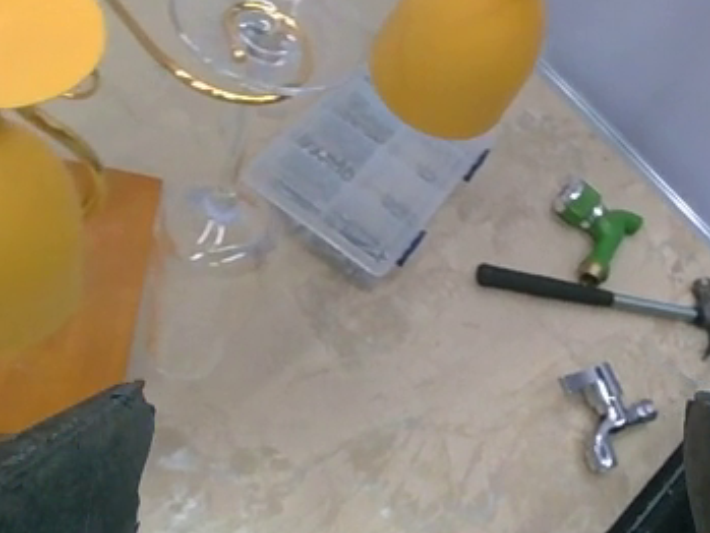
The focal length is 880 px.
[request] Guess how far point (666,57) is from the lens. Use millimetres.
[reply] 867 mm
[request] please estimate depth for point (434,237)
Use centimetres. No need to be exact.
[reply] 75 cm
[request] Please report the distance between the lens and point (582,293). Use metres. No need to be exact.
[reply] 0.75 m
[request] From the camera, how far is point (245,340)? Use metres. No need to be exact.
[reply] 0.65 m
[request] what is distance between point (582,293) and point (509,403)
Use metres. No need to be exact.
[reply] 0.13 m
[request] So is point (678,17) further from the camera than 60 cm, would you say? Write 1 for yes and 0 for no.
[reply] 1
